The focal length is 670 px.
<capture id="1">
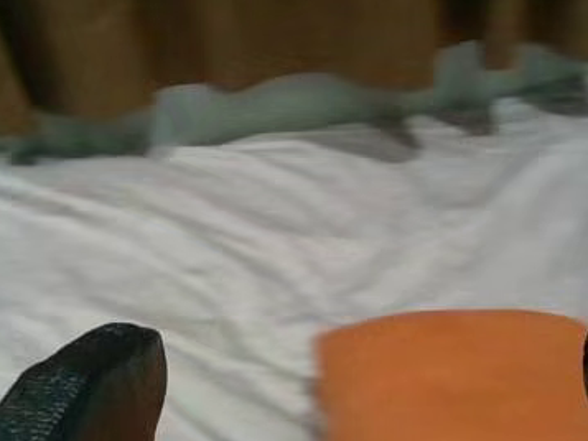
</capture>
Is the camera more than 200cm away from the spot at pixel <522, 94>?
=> nope
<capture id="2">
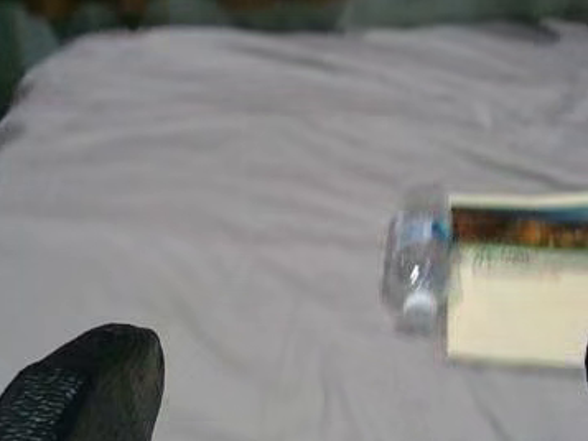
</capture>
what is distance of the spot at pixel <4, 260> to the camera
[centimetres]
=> about 66.6cm
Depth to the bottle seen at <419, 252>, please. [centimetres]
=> about 59.1cm
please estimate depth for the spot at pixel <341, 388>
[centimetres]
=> about 49.8cm
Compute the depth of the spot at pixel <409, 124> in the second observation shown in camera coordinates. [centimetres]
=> about 91.0cm
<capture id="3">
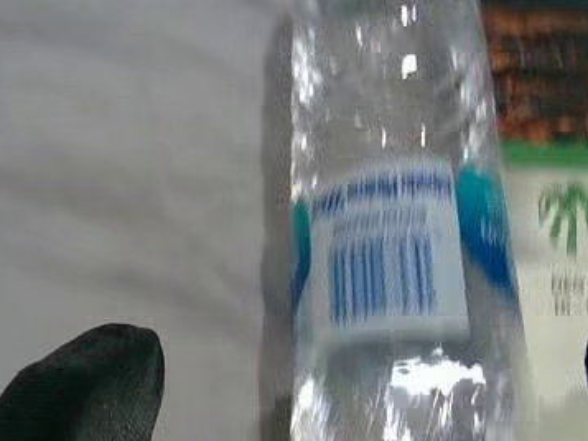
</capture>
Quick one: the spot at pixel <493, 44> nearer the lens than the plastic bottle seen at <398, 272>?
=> nope
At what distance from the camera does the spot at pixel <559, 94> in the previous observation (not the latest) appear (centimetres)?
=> about 98.6cm
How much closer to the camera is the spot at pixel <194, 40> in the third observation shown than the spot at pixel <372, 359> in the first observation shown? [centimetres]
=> 25.0cm
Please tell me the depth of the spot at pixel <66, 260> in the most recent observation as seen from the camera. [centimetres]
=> about 15.9cm
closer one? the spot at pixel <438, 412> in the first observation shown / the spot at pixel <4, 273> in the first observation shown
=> the spot at pixel <438, 412> in the first observation shown
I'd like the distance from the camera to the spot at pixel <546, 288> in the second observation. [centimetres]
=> about 59.2cm
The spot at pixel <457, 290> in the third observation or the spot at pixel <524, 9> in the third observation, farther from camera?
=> the spot at pixel <524, 9> in the third observation
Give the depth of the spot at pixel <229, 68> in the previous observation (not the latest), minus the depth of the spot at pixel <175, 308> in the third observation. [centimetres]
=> 92.4cm
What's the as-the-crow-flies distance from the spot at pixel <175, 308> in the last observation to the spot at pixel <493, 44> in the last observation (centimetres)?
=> about 11.9cm
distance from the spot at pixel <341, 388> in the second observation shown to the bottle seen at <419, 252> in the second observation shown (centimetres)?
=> about 15.5cm
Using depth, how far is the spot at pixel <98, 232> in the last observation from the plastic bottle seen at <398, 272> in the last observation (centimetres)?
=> about 7.6cm
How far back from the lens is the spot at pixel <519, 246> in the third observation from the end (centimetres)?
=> about 68.8cm
